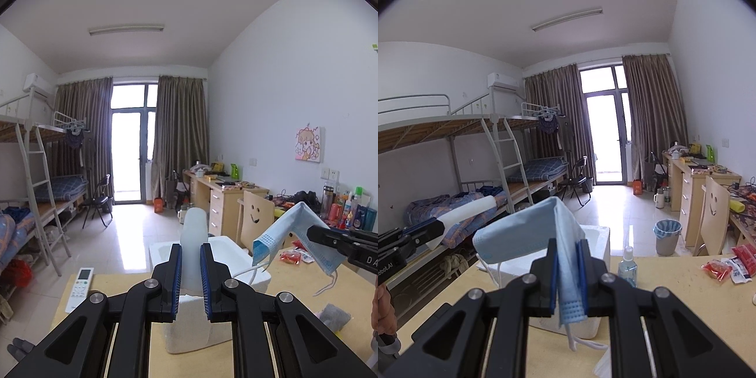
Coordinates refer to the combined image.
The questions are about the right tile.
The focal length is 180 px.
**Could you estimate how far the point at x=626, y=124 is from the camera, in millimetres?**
The point at x=626, y=124 sits about 3330 millimetres away.

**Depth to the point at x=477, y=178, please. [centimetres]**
Roughly 268.9 centimetres from the viewpoint.

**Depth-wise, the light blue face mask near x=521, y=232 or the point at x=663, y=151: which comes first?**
The light blue face mask near x=521, y=232, it seems.

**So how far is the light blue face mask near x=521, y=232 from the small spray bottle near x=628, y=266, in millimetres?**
It comes to 268 millimetres.

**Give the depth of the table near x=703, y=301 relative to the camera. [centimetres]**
Roughly 24.7 centimetres.

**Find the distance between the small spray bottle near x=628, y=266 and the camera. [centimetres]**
Around 31.8 centimetres.

